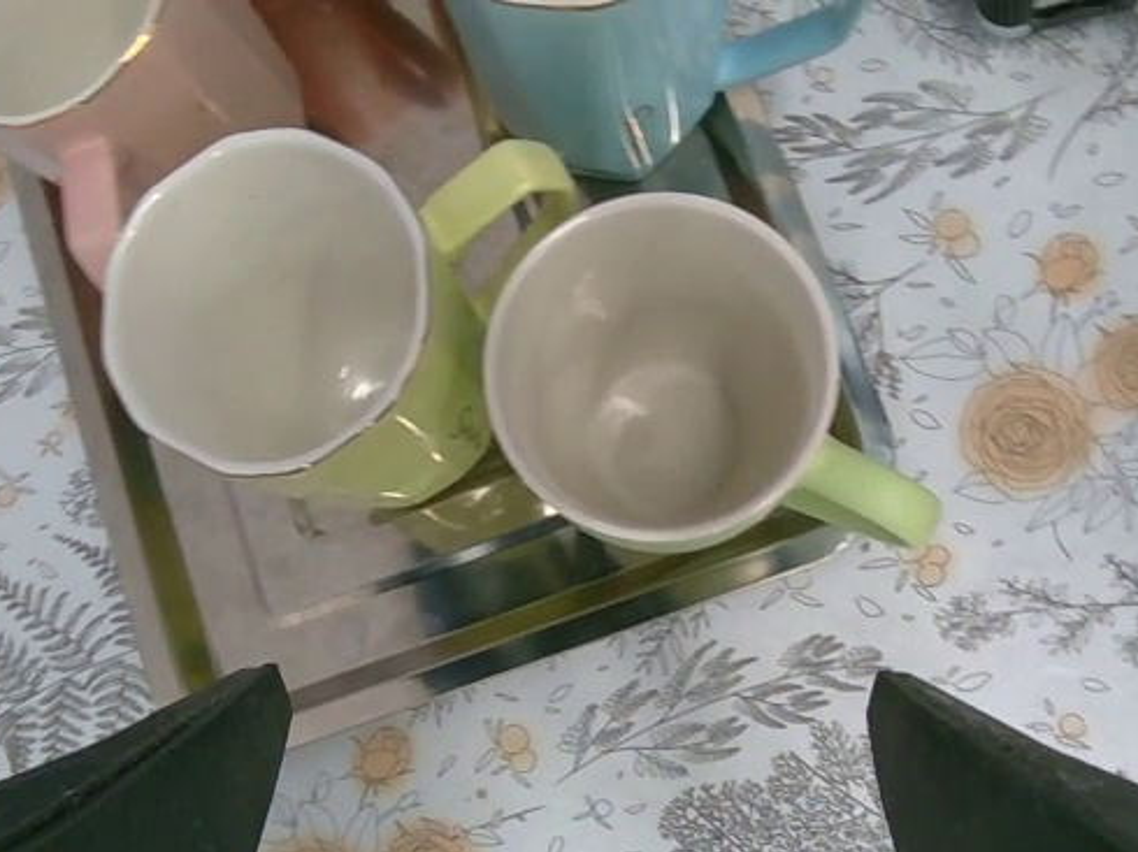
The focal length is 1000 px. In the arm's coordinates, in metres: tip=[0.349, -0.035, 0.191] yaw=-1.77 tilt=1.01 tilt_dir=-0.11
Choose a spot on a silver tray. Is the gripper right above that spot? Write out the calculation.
Silver tray: at (395, 602)
Going straight down, the gripper lands at: (659, 694)
Gap right in the picture ≈ -0.089 m
Gap up in the picture ≈ 0.031 m
Picture right, in the arm's axes = (cos(yaw), sin(yaw)) = (cos(-1.77), sin(-1.77)) = (-0.198, -0.980)
Picture up, in the arm's axes = (-sin(yaw), cos(yaw)) = (0.980, -0.198)
Move = gap right · picture right + gap up · picture up = -0.089 · (-0.198, -0.980) + 0.031 · (0.980, -0.198) = (0.048, 0.081) m
Target = tip + move = (0.349, -0.035) + (0.048, 0.081) = (0.397, 0.046) m
Distance to move = √(0.048² + 0.081²) = 0.094 m
Lined up (within 0.02 m)? 0.094 ≥ 0.02, so no
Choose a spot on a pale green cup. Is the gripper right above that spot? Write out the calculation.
Pale green cup: at (660, 330)
Going straight down, the gripper lands at: (659, 694)
Gap right in the picture ≈ 0.003 m
Gap up in the picture ≈ 0.110 m
Picture right, in the arm's axes = (cos(yaw), sin(yaw)) = (cos(-1.77), sin(-1.77)) = (-0.198, -0.980)
Picture up, in the arm's axes = (-sin(yaw), cos(yaw)) = (0.980, -0.198)
Move = gap right · picture right + gap up · picture up = 0.003 · (-0.198, -0.980) + 0.110 · (0.980, -0.198) = (0.107, -0.025) m
Target = tip + move = (0.349, -0.035) + (0.107, -0.025) = (0.456, -0.060) m
Distance to move = √(0.107² + (-0.025)²) = 0.110 m
Lined up (within 0.02 m)? 0.110 ≥ 0.02, so no
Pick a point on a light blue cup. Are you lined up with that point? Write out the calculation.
Light blue cup: at (600, 70)
Going straight down, the gripper lands at: (659, 694)
Gap right in the picture ≈ -0.007 m
Gap up in the picture ≈ 0.159 m
Picture right, in the arm's axes = (cos(yaw), sin(yaw)) = (cos(-1.77), sin(-1.77)) = (-0.198, -0.980)
Picture up, in the arm's axes = (-sin(yaw), cos(yaw)) = (0.980, -0.198)
Move = gap right · picture right + gap up · picture up = -0.007 · (-0.198, -0.980) + 0.159 · (0.980, -0.198) = (0.157, -0.025) m
Target = tip + move = (0.349, -0.035) + (0.157, -0.025) = (0.506, -0.060) m
Distance to move = √(0.157² + (-0.025)²) = 0.159 m
Lined up (within 0.02 m)? 0.159 ≥ 0.02, so no
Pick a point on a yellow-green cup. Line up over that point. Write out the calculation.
Yellow-green cup: at (291, 312)
Going straight down, the gripper lands at: (659, 694)
Gap right in the picture ≈ -0.108 m
Gap up in the picture ≈ 0.116 m
Picture right, in the arm's axes = (cos(yaw), sin(yaw)) = (cos(-1.77), sin(-1.77)) = (-0.198, -0.980)
Picture up, in the arm's axes = (-sin(yaw), cos(yaw)) = (0.980, -0.198)
Move = gap right · picture right + gap up · picture up = -0.108 · (-0.198, -0.980) + 0.116 · (0.980, -0.198) = (0.135, 0.083) m
Target = tip + move = (0.349, -0.035) + (0.135, 0.083) = (0.484, 0.048) m
Distance to move = √(0.135² + 0.083²) = 0.158 m
Lined up to begin with (within 0.02 m)? 0.158 ≥ 0.02, so no
